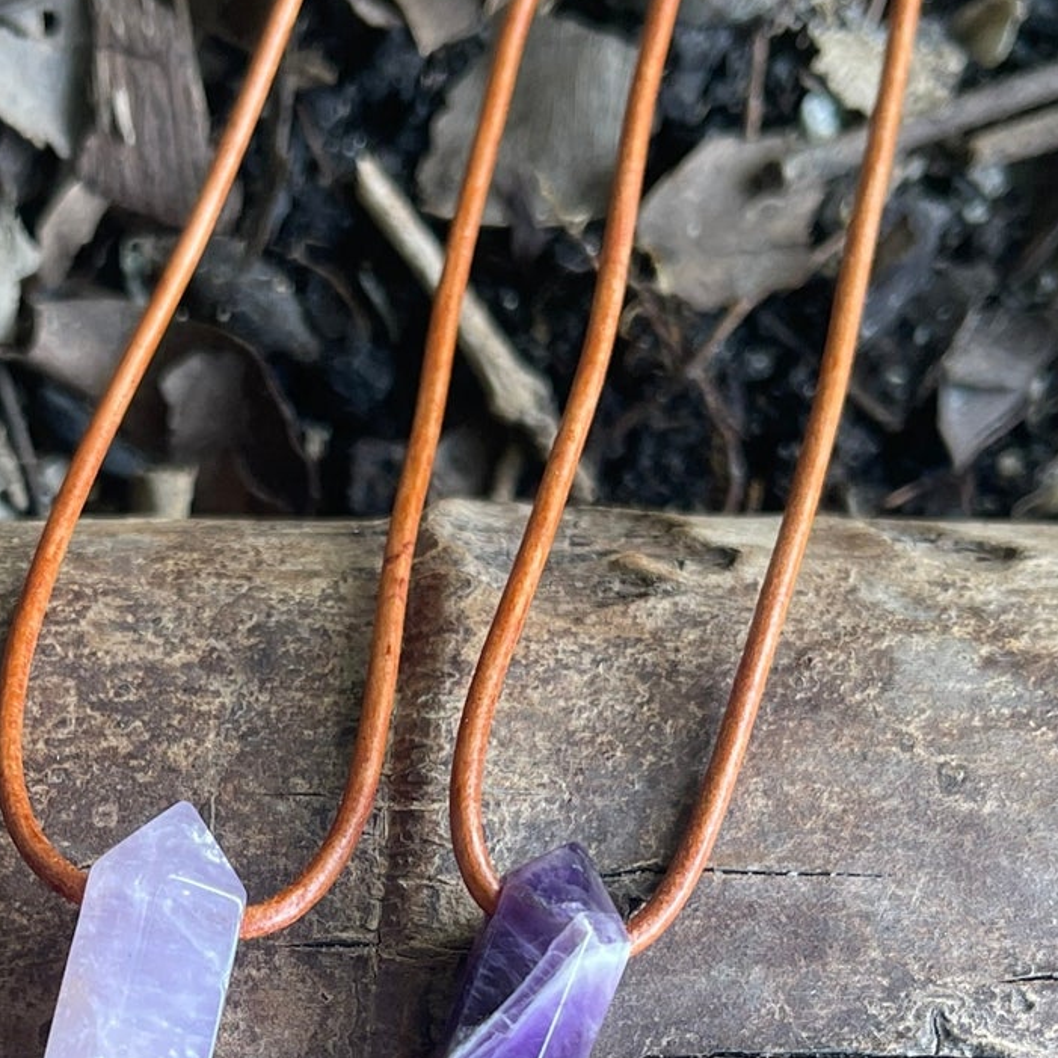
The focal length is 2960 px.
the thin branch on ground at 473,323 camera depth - 29.0 centimetres
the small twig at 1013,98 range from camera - 29.0 centimetres
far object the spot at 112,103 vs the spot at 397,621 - the spot at 112,103
